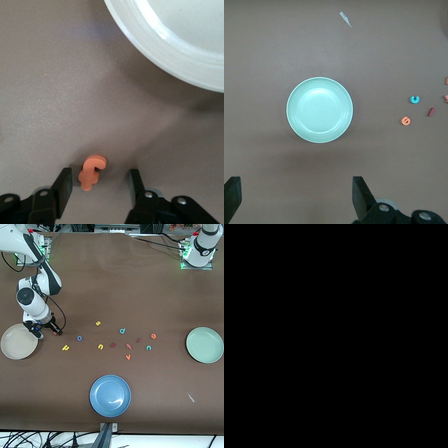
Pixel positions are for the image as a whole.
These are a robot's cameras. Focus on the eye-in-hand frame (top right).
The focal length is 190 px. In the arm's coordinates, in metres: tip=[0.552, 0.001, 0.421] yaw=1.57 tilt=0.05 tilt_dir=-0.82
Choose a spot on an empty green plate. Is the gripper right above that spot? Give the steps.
Empty green plate: pixel (320, 109)
Where the gripper would land: (311, 112)
Offset right in the picture: about 0.027 m
Offset up in the picture: about 0.007 m
Picture right, in the arm's axes = (cos(yaw), sin(yaw)) = (cos(1.57), sin(1.57)) = (0.001, 1.000)
Picture up, in the arm's axes = (-sin(yaw), cos(yaw)) = (-1.000, 0.001)
Move = offset right * picture right + offset up * picture up = 0.027 * (0.001, 1.000) + 0.007 * (-1.000, 0.001) = (-0.007, 0.027) m
Target = tip + move = (0.552, 0.001) + (-0.007, 0.027) = (0.545, 0.028) m
Length of the move = sqrt((-0.007)^2 + 0.027^2) = 0.028 m
Lined up (within 0.02 m)? 0.028 >= 0.02, so no
